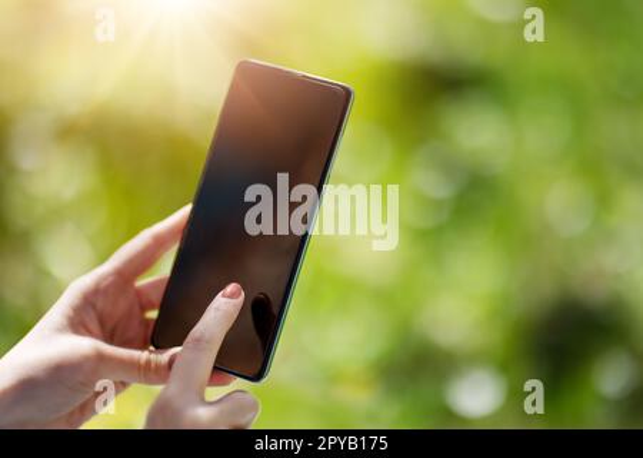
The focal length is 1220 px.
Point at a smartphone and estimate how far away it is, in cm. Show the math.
Position in the image: (220, 209)
Edges: (215, 364), (295, 72)
Size in pixels = sqrt((295 - 215)^2 + (364 - 72)^2) = 303 px
True size ≈ 15.6 cm
Depth = focal length * true size / size in pixels = 1220 * 15.6 / 303 = 62.8 cm
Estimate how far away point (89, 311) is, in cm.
64.8
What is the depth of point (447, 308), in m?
0.78
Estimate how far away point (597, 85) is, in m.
0.80
